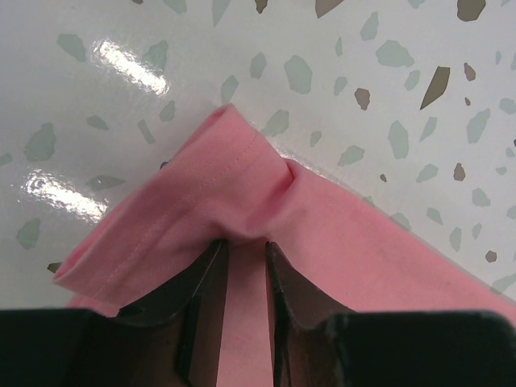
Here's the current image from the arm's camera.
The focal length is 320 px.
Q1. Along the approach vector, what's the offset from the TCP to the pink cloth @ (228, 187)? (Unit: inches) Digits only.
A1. 0.6

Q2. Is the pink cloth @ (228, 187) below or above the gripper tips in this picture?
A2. above

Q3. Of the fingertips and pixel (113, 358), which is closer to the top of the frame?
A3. the fingertips

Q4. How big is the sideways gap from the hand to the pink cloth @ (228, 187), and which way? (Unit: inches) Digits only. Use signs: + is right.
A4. -0.3

